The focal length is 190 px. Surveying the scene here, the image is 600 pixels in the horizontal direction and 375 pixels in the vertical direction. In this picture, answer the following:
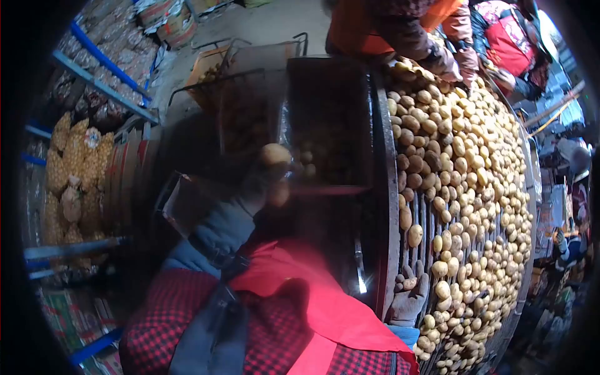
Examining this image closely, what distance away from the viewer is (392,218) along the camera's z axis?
1.375 feet

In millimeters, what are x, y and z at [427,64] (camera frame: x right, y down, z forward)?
(342, -379, 391)

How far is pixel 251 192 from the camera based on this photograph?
351 mm

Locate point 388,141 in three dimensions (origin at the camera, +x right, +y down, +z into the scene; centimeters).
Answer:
(19.6, -13.1, 44.7)

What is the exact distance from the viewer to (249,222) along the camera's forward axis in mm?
363

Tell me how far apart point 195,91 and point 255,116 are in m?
0.33

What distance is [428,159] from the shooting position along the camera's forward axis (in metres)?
0.46

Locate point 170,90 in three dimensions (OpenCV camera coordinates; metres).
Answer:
(-1.275, -0.936, 1.212)

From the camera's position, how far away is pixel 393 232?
0.41 meters

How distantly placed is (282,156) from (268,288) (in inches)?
9.28

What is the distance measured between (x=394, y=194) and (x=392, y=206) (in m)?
0.03

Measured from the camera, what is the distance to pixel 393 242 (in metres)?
0.41

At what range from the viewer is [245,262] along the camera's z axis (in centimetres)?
35.7

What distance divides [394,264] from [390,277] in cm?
3.3

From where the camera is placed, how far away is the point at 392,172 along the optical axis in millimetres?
435

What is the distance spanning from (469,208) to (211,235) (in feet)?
2.27

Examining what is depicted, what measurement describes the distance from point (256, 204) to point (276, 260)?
0.475 ft

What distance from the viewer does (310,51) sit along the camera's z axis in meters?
1.50
